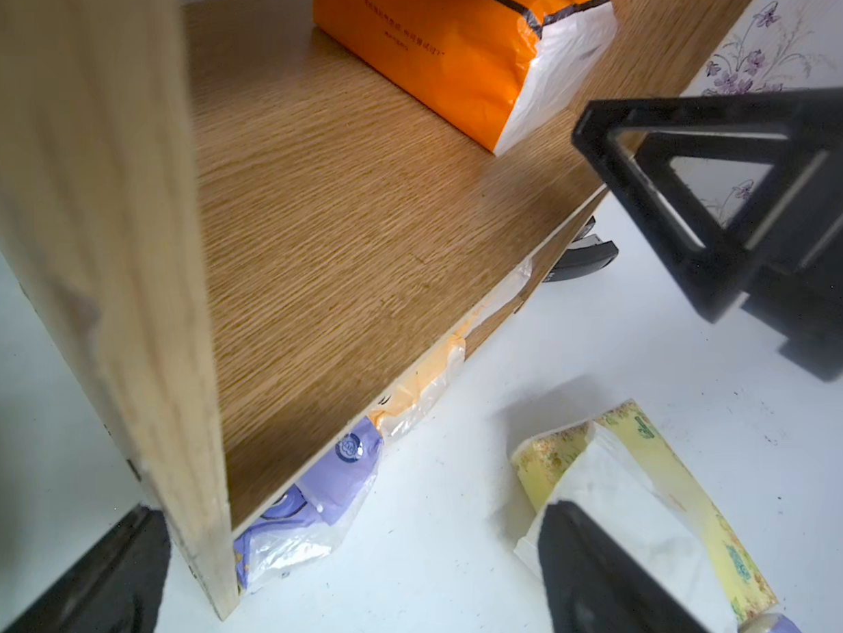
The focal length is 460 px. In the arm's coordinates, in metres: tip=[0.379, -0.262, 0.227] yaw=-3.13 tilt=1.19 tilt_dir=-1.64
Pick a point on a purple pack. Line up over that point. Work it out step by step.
Purple pack: at (334, 478)
Spot straight below the gripper: (284, 628)
Error right in the image ≈ 0.016 m
Error up in the image ≈ 0.053 m
Image right, in the arm's axes = (cos(yaw), sin(yaw)) = (cos(-3.13), sin(-3.13)) = (-1.000, -0.012)
Image up, in the arm's axes = (-sin(yaw), cos(yaw)) = (0.012, -1.000)
Move = error right × image right + error up × image up = 0.016 × (-1.000, -0.012) + 0.053 × (0.012, -1.000) = (-0.015, -0.053) m
Goal = tip + move = (0.379, -0.262) + (-0.015, -0.053) = (0.364, -0.315) m
Distance to move = √((-0.015)² + (-0.053)²) = 0.055 m
Lined up already (within 0.02 m)? 0.055 ≥ 0.02, so no
